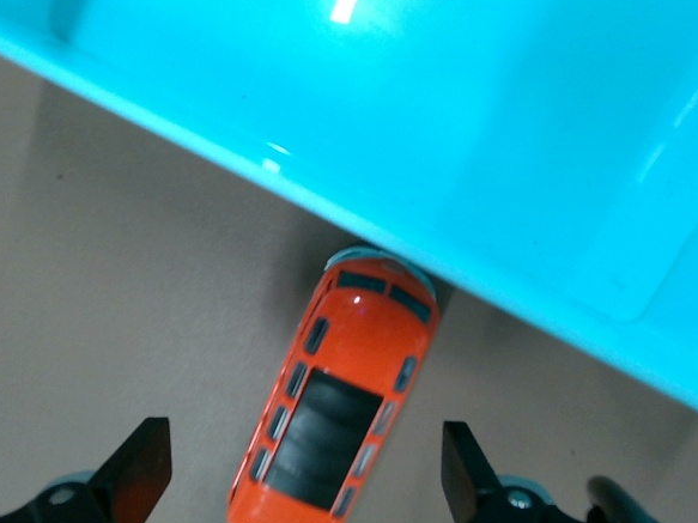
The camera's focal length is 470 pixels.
Q: Distance from the spot at pixel x=220, y=324 to the spot at pixel x=229, y=153 in centimetres?
A: 9.7 cm
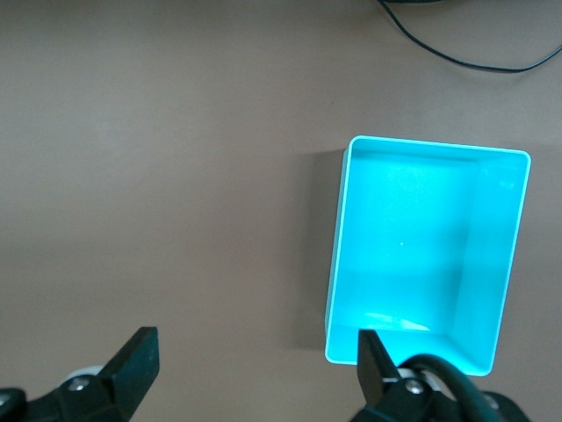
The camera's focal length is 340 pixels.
Q: Distance from the spot at pixel x=118, y=139 to the spot at pixel x=350, y=43 in centimetres?
A: 39.3 cm
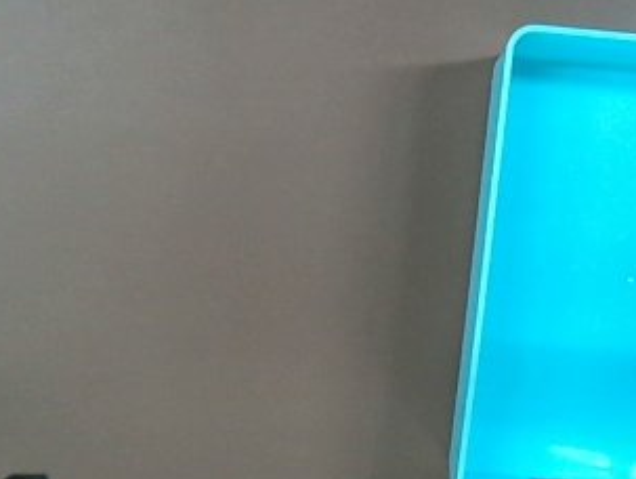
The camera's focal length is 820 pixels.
Q: Distance from the spot at pixel x=561, y=393 to the spot at pixel x=137, y=93 in centimetres?
A: 36.3 cm
